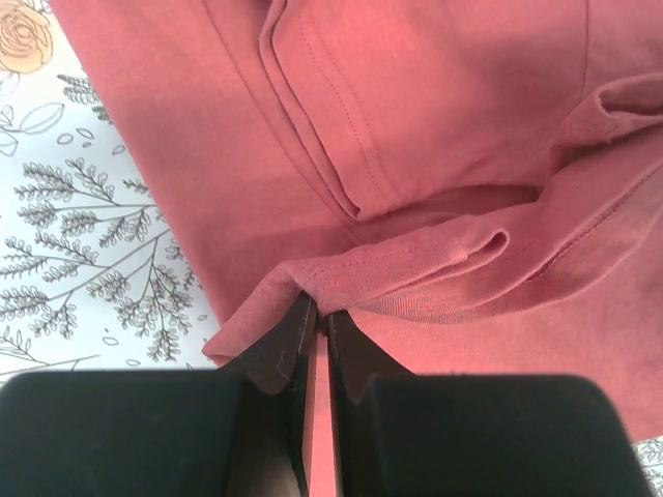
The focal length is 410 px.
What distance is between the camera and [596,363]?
0.721 ft

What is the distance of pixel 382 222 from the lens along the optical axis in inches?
7.52

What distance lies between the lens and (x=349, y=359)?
8.5 cm

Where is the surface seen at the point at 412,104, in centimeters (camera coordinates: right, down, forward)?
(4.0, -6.6, 18.1)

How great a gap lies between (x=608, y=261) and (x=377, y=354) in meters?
0.094

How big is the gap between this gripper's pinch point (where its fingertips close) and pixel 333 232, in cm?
4.9

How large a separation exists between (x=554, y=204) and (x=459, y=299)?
0.152ft

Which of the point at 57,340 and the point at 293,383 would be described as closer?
the point at 293,383

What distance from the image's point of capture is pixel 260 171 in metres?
0.180

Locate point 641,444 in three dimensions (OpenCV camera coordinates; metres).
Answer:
(0.024, 0.014, 0.030)

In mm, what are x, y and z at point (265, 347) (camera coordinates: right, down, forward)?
(-13, 22, 92)

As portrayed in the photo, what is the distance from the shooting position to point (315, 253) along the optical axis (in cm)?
19.0

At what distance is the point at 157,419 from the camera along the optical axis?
0.031 metres

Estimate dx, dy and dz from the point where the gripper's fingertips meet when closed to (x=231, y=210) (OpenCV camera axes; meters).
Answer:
(-0.040, -0.037, 0.033)

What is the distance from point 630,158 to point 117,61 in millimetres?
188

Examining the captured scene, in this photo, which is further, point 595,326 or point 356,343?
point 595,326

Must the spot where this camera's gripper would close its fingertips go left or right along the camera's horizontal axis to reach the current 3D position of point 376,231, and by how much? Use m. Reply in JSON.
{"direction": "right", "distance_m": 0.026}

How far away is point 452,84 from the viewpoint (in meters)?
0.181

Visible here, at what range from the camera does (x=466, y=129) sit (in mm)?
187

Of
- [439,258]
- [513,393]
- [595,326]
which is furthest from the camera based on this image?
[595,326]

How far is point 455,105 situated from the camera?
18.4 cm

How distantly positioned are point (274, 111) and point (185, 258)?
0.253 feet

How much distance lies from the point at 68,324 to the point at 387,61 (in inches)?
7.44

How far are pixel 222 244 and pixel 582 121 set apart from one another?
0.146 m

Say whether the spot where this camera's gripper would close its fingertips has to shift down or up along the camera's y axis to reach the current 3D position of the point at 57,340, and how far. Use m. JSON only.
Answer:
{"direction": "down", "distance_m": 0.024}

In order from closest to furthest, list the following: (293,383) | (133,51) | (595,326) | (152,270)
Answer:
(293,383) < (133,51) < (152,270) < (595,326)

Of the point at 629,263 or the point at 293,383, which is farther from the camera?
the point at 629,263
